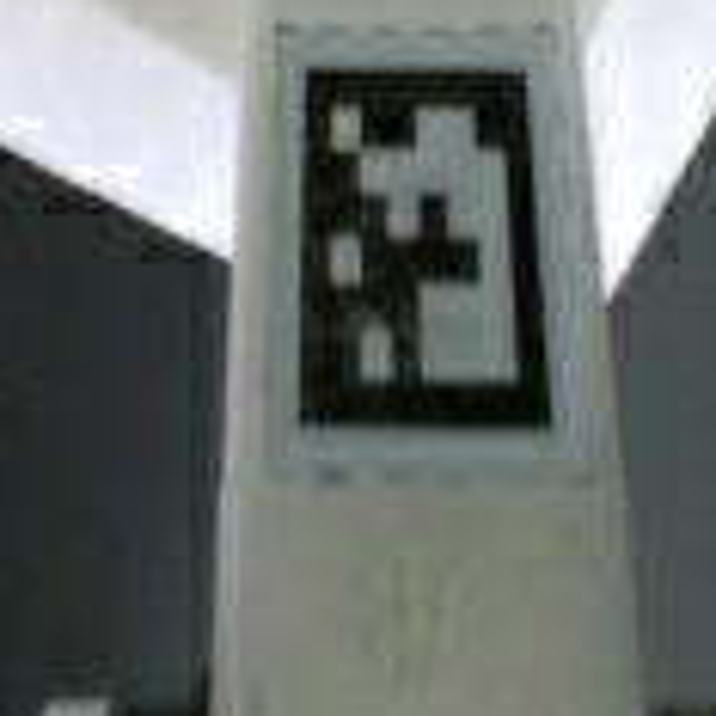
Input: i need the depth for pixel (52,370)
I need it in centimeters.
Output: 20.4cm
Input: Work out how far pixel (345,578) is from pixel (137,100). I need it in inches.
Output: 2.9in
